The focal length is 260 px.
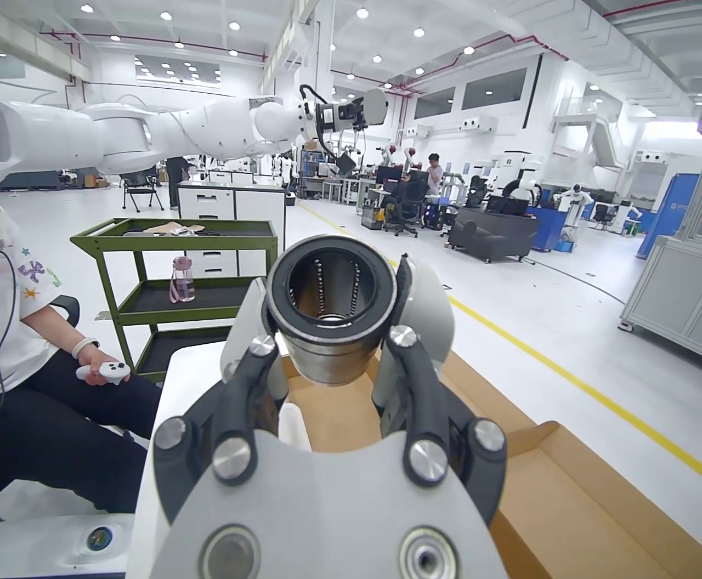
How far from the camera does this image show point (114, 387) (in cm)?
66.8

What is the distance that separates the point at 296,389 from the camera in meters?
0.581

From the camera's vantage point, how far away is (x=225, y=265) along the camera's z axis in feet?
6.620

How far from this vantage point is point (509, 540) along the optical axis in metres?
0.304

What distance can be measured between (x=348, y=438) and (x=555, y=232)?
198.85 inches

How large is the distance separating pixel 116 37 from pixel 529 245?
9.143 m

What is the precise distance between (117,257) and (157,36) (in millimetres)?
6222

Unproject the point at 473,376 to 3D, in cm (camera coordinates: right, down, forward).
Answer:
(32.2, 24.0, 62.2)

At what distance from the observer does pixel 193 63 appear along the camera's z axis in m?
5.873

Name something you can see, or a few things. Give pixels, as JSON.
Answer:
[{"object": "metal cylinder", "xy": [334, 350]}]

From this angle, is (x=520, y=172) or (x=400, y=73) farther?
(x=400, y=73)

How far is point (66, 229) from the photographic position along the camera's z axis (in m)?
2.973

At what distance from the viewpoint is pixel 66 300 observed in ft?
2.500

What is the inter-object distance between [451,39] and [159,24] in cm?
594.3

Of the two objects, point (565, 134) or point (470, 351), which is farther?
point (565, 134)

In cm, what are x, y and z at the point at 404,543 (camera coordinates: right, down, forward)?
(1.2, 4.8, 4.4)

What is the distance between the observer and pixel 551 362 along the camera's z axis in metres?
1.649

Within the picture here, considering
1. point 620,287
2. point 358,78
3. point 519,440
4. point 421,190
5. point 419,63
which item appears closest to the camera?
point 519,440
